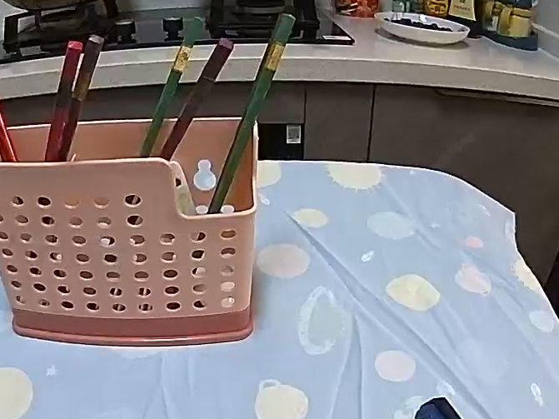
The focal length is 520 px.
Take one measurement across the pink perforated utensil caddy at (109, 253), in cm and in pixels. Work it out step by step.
Physical span ~ 15.9 cm
Edge pixels: (109, 121), (109, 344)
Span in pixels = 344 - 121 = 223 px
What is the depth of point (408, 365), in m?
0.339
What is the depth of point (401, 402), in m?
0.314
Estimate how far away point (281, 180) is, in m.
0.546
